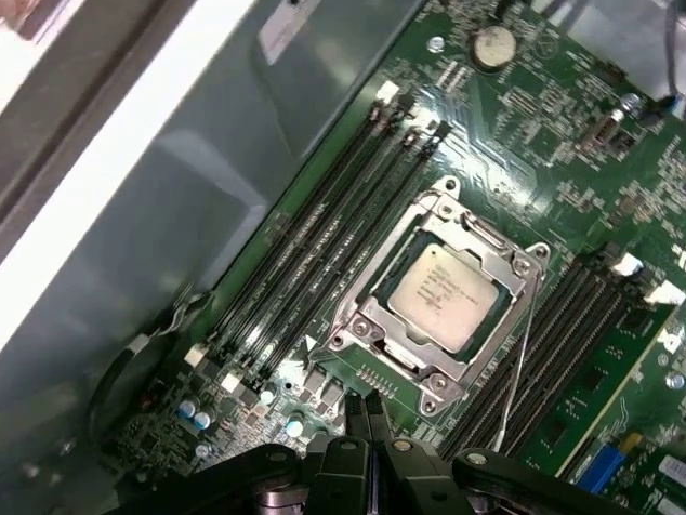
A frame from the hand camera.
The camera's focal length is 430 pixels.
Can you estimate how far the spot at pixel (439, 159) is from the cpu near (444, 296)? (Unit: cm) Use a full sentence. Don't guess: give "unknown" if it isn't shown.
distance from the cpu near (444, 296) to the spot at pixel (439, 159) is roughly 7 cm
Tell me the distance between the motherboard near (559, 160) and the spot at pixel (435, 358). (Unit: cm) Use a full sentence. Don't guess: give "unknown" if it isn't shown.
From the motherboard near (559, 160) to the spot at pixel (435, 358) it is 12 cm.
i need the depth for the spot at pixel (589, 155)
(Unit: cm) Use a full sentence.
The range from the camera to the spot at pixel (589, 155) is 21 cm.
